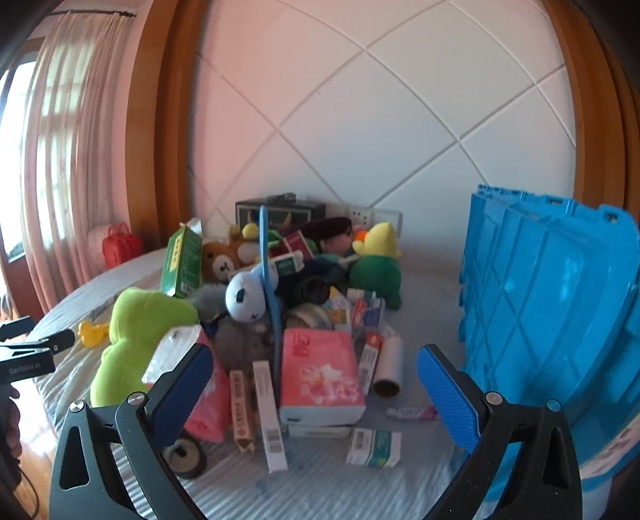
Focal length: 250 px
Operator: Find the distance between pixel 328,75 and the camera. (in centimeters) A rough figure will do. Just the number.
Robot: 62
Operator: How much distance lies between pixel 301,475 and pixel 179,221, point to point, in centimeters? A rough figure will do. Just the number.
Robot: 103
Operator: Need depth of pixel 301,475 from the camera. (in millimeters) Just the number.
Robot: 210
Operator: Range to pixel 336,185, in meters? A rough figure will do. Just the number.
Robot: 0.77
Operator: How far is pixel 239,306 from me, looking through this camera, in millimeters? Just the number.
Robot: 306
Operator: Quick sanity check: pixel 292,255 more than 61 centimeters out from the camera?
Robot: No
